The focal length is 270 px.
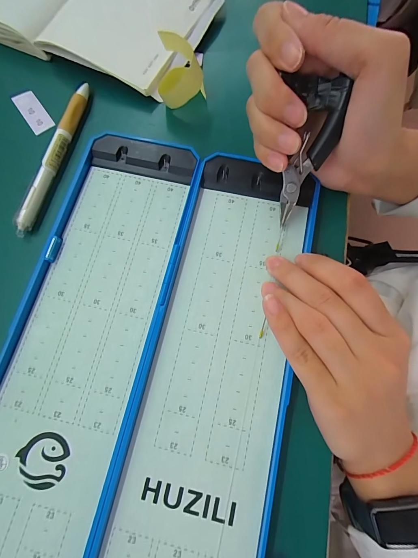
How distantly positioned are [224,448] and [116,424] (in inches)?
2.57

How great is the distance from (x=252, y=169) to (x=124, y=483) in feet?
0.724

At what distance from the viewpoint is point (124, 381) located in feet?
0.562

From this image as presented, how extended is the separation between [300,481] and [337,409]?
0.163 ft

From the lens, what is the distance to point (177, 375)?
6.75 inches

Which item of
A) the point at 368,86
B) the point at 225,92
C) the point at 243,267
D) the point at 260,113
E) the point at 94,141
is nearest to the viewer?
the point at 368,86

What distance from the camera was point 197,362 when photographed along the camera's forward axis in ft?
0.569

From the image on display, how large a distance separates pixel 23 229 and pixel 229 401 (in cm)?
18.7

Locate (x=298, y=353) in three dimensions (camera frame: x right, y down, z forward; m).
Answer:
(0.048, 0.040, 0.148)

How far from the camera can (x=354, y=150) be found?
0.164 meters

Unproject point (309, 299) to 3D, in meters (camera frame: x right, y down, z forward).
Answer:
(0.056, 0.011, 0.153)

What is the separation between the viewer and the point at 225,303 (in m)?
0.183

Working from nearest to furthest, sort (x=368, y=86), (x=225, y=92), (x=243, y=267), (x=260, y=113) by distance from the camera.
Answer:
(x=368, y=86), (x=260, y=113), (x=243, y=267), (x=225, y=92)

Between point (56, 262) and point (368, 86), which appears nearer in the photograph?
point (368, 86)

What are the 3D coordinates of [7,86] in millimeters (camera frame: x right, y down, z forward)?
(-199, -190, 272)

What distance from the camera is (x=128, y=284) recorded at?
189 mm

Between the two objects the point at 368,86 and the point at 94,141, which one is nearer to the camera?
the point at 368,86

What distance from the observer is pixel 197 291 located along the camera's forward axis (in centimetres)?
18.6

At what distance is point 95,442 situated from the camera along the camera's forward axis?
0.162 metres

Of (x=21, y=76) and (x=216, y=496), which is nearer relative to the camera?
(x=216, y=496)

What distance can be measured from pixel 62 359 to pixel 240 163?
185 mm

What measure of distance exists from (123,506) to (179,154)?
0.230 metres

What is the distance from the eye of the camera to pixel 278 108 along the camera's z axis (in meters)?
0.154
